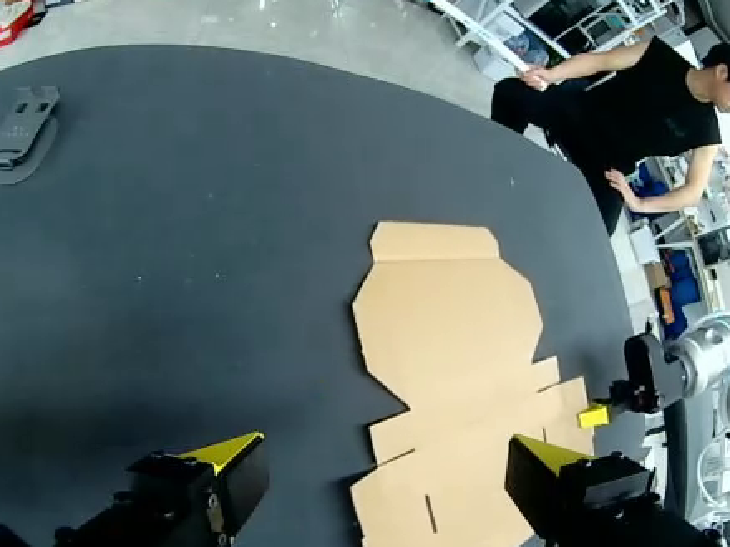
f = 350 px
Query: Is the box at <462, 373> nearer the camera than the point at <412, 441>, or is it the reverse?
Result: the point at <412, 441>
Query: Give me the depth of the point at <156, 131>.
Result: 26.4 centimetres
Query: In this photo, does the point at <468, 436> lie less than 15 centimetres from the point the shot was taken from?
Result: no
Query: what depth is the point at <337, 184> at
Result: 33.9 centimetres
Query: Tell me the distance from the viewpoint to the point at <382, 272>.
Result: 32.6 centimetres
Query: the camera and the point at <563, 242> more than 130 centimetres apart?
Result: no
